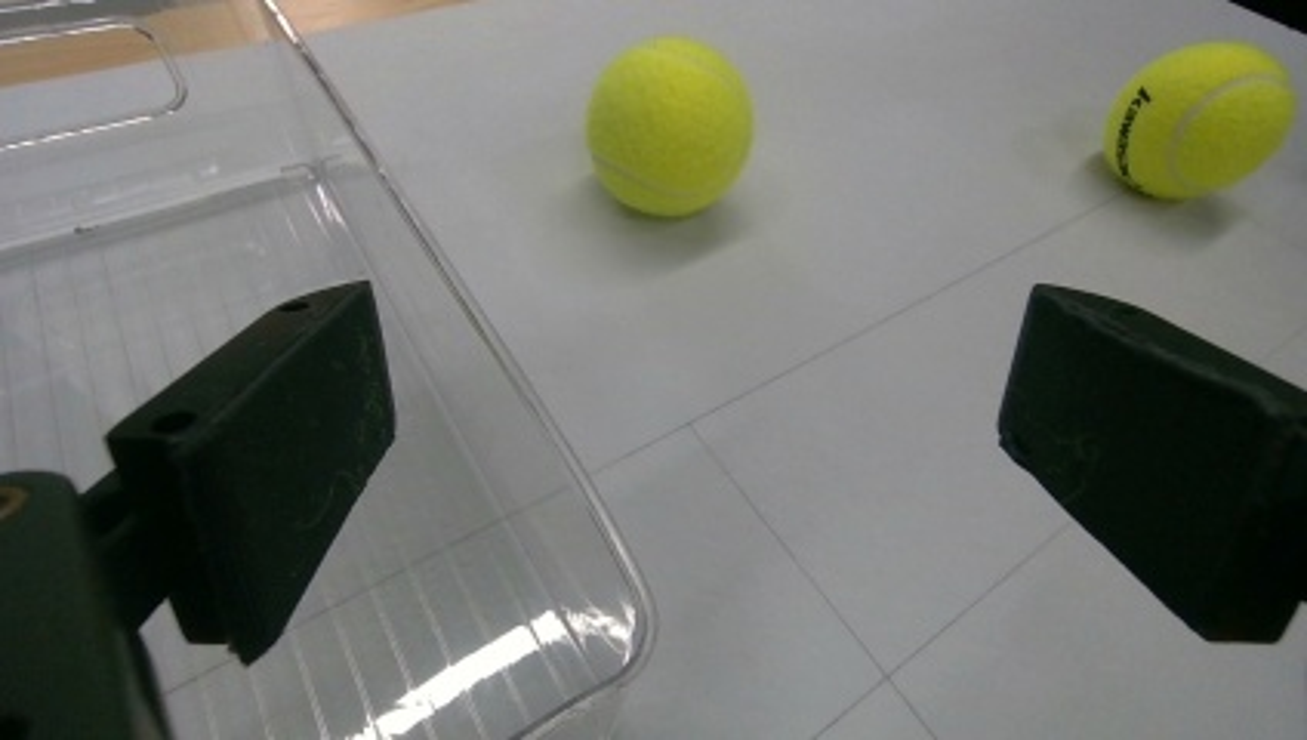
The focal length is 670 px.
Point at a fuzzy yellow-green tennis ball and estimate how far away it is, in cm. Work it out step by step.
Pixel: (670, 118)
Opposite edges: (587, 126), (750, 126)
Size in the image = 750 - 587 = 163 px
Actual size ≈ 6.1 cm
Distance from the camera = focal length · actual size / size in the image = 670 · 6.1 / 163 = 25.1 cm
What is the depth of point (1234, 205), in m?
0.327
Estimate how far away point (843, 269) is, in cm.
27.0
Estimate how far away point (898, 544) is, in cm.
20.0
